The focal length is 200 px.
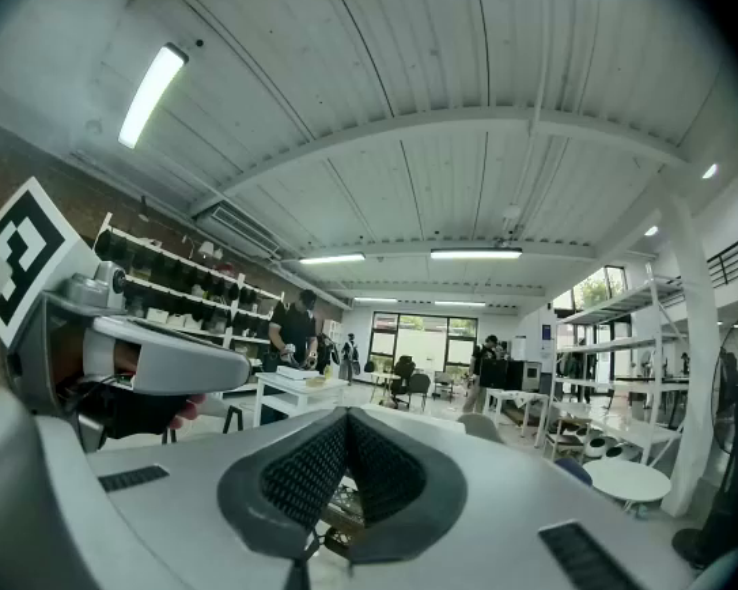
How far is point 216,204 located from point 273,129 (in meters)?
1.549

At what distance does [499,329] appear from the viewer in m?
4.833

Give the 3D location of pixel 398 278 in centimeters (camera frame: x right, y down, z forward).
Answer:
(71.5, -40.6, 487.8)

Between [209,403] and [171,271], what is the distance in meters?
1.974

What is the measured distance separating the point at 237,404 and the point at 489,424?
316.0 centimetres

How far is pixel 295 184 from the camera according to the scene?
88.77 inches

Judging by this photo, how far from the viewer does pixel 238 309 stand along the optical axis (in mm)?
2795

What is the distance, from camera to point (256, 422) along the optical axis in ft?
5.116

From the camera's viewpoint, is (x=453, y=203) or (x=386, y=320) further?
(x=386, y=320)

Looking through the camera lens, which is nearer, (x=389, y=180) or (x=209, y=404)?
(x=209, y=404)

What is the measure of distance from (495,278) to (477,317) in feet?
4.443

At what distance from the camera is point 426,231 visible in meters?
2.948

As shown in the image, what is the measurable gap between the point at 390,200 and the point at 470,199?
3.118ft

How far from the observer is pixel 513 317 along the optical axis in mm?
4821

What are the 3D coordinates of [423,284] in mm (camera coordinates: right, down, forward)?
(1324, -252, 4949)

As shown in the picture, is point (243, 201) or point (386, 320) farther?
point (386, 320)

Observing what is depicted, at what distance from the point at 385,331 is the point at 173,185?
5174 mm

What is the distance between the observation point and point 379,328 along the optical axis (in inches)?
206.67

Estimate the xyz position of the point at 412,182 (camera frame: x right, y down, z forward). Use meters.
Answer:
(0.494, -1.235, 2.117)

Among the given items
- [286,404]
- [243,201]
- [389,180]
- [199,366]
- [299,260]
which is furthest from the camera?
[299,260]

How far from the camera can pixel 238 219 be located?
2.628 m

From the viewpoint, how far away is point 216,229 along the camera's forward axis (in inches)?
106.97

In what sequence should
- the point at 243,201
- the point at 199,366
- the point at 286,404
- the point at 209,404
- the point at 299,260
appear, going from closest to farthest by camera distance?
the point at 199,366, the point at 209,404, the point at 286,404, the point at 243,201, the point at 299,260
